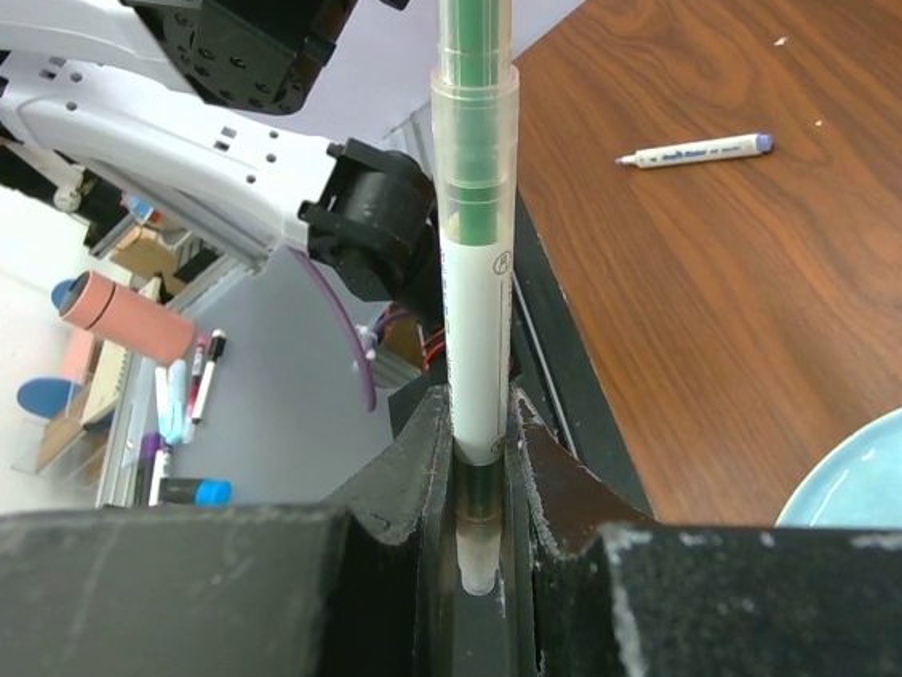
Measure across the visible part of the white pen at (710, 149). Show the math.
True span ≈ 11.1 cm
Endpoints: (619, 163), (773, 141)
Span in pixels = sqrt((773 - 619)^2 + (163 - 141)^2) = 156 px
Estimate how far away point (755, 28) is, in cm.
45.5
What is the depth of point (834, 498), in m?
0.281
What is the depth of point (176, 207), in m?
0.675
